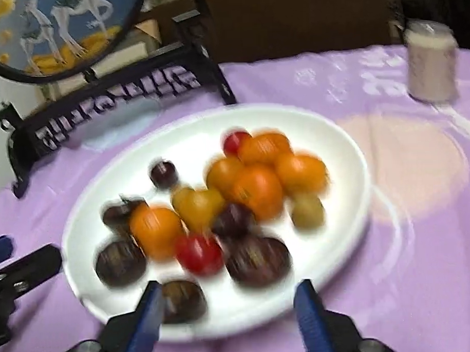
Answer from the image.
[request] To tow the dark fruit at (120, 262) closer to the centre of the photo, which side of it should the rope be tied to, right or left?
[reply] right
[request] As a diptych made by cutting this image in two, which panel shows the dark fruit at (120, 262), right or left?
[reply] left
